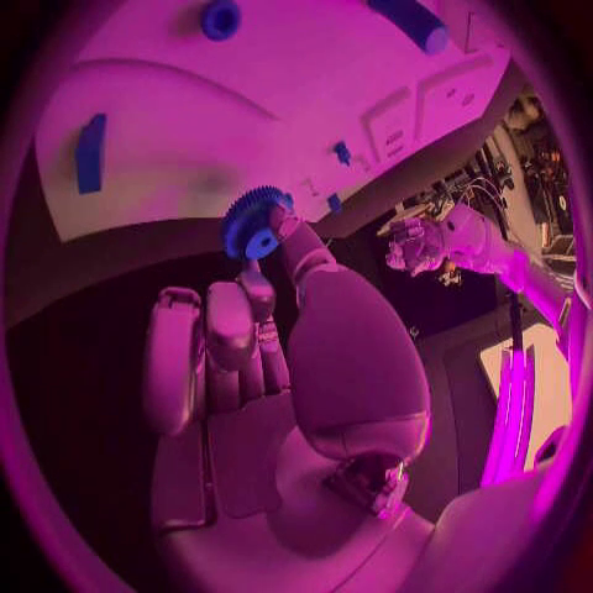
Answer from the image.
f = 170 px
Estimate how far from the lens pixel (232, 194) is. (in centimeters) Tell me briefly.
Maybe 15.0 cm.
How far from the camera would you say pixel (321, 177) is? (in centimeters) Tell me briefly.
Estimated at 19.4 cm.
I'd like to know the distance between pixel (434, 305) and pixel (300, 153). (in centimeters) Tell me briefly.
Straight line: 326.7 cm.
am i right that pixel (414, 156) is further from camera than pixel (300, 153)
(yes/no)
yes
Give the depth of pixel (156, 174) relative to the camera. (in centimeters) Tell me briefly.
Roughly 8.1 cm from the viewpoint.
